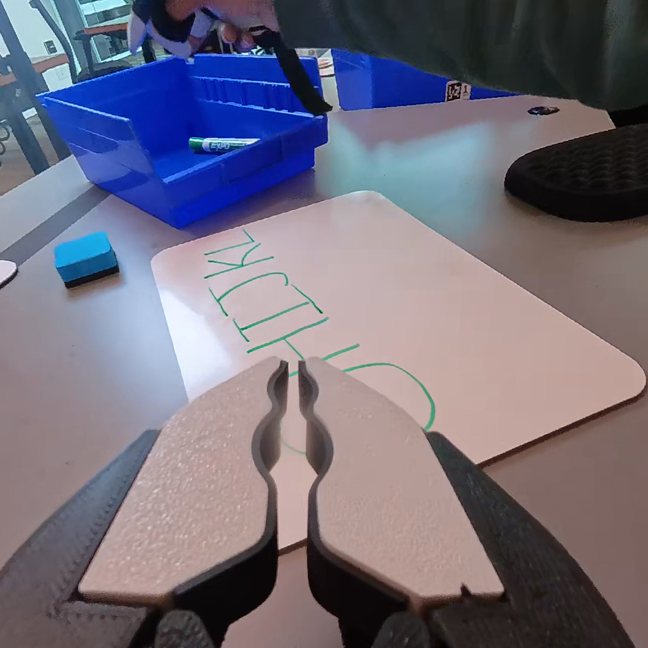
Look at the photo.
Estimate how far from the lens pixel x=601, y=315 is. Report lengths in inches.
Approx. 11.0 inches.
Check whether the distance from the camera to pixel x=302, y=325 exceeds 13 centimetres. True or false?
True.
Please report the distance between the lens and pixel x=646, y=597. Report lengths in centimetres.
Approx. 15.1 centimetres.
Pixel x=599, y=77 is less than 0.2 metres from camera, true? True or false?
False.
